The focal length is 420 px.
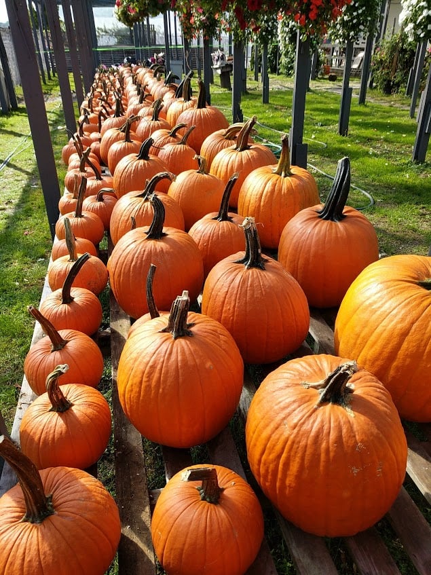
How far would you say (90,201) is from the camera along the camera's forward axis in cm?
387

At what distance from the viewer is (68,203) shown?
4.04 m

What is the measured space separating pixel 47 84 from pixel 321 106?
48.7ft

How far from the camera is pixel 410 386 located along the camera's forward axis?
1.64 metres

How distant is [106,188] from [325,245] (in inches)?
84.4

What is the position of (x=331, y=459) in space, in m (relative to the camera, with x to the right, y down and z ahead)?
(0.36, 0.53, 1.30)

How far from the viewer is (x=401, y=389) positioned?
1672 millimetres

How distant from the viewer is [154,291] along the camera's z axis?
2295mm

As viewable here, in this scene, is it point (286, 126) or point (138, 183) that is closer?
point (138, 183)

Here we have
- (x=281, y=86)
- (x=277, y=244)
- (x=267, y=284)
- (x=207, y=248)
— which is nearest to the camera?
(x=267, y=284)

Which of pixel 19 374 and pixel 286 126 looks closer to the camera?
pixel 19 374

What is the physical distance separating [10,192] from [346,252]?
6.14 m

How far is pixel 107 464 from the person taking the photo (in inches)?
93.2

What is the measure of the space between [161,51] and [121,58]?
6.39 metres

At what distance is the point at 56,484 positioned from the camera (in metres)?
1.39

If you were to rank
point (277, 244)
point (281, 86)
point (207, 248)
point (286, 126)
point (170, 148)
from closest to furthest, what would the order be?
point (207, 248) → point (277, 244) → point (170, 148) → point (286, 126) → point (281, 86)

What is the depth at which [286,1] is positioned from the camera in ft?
11.9

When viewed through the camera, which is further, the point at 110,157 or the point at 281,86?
the point at 281,86

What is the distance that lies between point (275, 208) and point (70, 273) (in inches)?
54.7

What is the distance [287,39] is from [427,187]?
3.72 metres

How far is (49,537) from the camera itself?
125cm

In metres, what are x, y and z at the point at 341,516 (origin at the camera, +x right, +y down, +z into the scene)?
(0.40, 0.72, 1.35)

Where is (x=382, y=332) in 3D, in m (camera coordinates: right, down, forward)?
(0.66, 0.18, 1.68)
